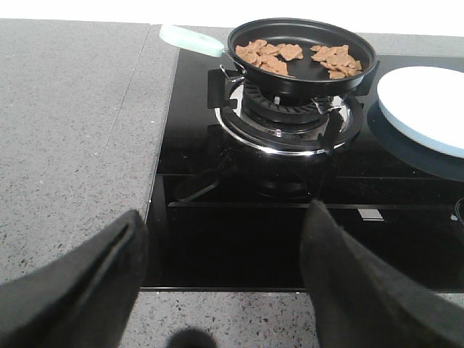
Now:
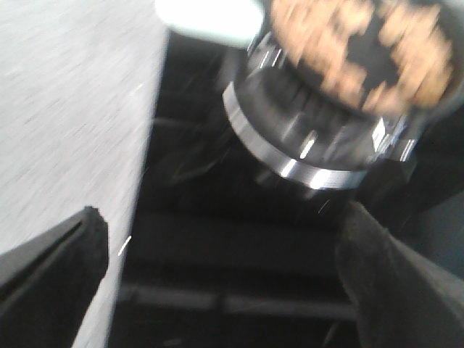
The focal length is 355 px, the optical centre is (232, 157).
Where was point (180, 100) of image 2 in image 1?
[184, 123]
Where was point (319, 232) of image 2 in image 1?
[297, 188]
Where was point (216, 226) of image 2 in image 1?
[216, 189]
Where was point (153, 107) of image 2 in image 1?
[166, 128]
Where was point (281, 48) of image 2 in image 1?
[243, 63]
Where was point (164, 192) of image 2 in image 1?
[175, 172]
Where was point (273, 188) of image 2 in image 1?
[258, 165]
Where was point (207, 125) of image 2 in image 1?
[205, 134]
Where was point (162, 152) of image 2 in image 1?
[173, 151]
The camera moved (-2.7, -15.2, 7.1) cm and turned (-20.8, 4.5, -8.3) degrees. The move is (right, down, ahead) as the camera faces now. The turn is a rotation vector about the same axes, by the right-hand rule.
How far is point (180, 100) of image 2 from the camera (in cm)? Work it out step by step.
Same point in image 1: (184, 123)
Lens distortion: small
With the camera's turn undone = (184, 123) rotated by (20.8, -4.5, 8.3) degrees = (164, -30)
Disparity in y = -30 - 100 = -130 px
Pixels from centre = -30 - 157 = -187 px
Depth = (focal length * move down - pixels from centre * move ahead) / disparity = (355 * (-15.2) - (-187) * 7.1) / (-130) = (-5396 - (-1327.7)) / (-130) = -4068.3 / (-130) = 31.3 cm
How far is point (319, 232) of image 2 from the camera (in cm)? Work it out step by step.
Same point in image 1: (297, 188)
Lens distortion: small
With the camera's turn undone = (297, 188) rotated by (20.8, -4.5, 8.3) degrees = (274, 65)
Disparity in y = 65 - 232 = -167 px
Pixels from centre = 65 - 157 = -92 px
Depth = (focal length * move down - pixels from centre * move ahead) / disparity = (355 * (-15.2) - (-92) * 7.1) / (-167) = (-5396 - (-653.2)) / (-167) = -4742.8 / (-167) = 28.4 cm
